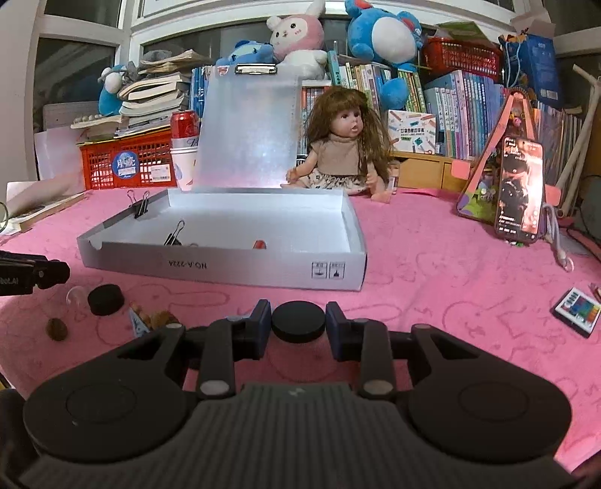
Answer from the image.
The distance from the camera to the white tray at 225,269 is 229 mm.
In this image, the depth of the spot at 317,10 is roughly 606 mm.
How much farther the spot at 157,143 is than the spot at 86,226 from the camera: 242 mm.
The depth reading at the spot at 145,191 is 603 mm.
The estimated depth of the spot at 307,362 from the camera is 159 mm.
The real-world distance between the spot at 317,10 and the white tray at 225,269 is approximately 788 mm.
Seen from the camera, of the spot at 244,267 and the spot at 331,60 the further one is the spot at 331,60.
